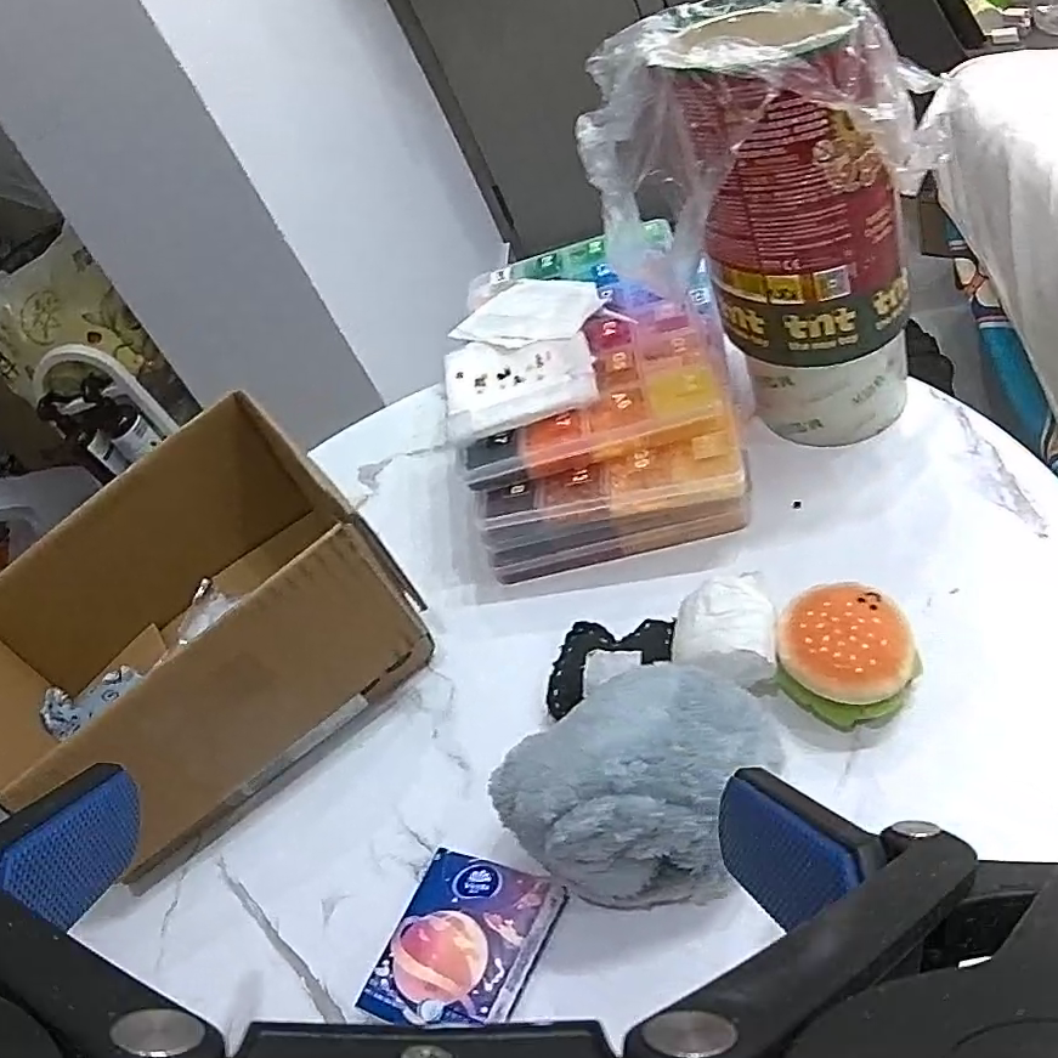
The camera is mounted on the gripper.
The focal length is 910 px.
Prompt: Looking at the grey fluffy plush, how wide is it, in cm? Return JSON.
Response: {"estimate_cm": 8.7}

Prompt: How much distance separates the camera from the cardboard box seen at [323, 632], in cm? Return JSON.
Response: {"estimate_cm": 38.1}

